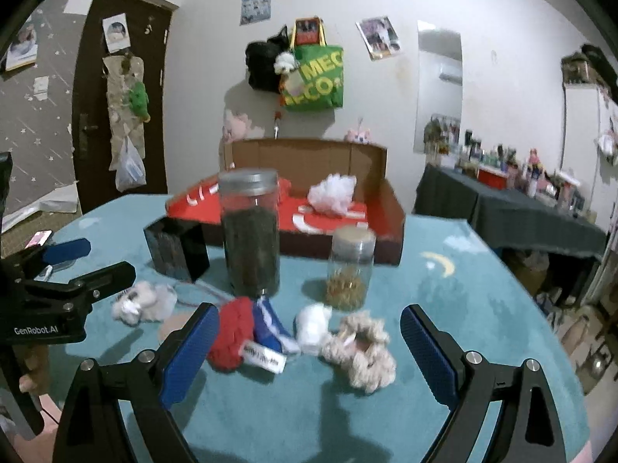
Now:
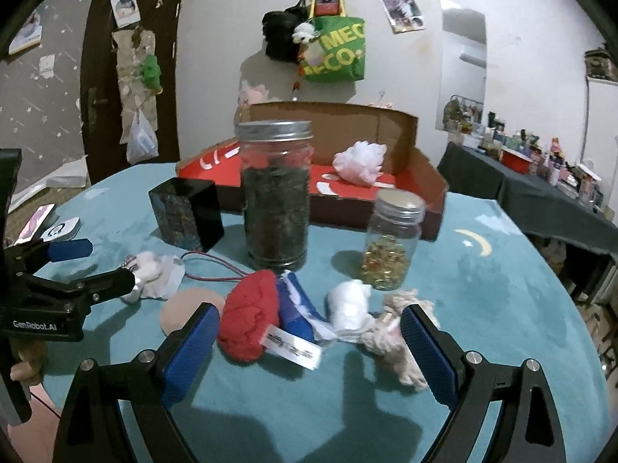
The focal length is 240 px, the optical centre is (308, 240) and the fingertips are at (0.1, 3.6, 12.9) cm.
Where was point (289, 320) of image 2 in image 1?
[262, 337]
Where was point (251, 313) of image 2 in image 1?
[231, 331]
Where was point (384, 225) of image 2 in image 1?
[340, 258]
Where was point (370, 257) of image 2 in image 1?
[331, 285]
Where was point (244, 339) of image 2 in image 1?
[226, 351]
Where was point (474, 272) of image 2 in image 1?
[435, 293]
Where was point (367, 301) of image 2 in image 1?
[327, 321]
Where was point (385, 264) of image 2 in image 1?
[344, 290]
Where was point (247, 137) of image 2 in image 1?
[225, 186]
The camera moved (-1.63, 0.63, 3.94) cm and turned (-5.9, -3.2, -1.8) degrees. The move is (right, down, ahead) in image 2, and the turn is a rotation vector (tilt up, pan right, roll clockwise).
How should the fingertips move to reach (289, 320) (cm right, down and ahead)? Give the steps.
Match in image 1: (262, 337)
Lens distortion: too large to triangulate
Depth ≈ 15.2 cm
Right of the camera ≈ -1.3 cm
Down from the camera ≈ 5.3 cm
From the fingertips = (right, down, depth) − fingertips = (-1.3, 5.3, 15.2) − (0.1, 3.6, 12.9) = (-1.4, 1.7, 2.3) cm
Between the fingers? no
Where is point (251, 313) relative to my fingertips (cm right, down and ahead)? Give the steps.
Match in image 1: (231, 331)
Lens distortion: too large to triangulate
Depth ≈ 13.0 cm
Right of the camera ≈ -3.3 cm
Down from the camera ≈ 4.2 cm
From the fingertips = (right, down, depth) − fingertips = (-3.3, 4.2, 13.0) − (0.1, 3.6, 12.9) = (-3.4, 0.6, 0.1) cm
Between the fingers? maybe
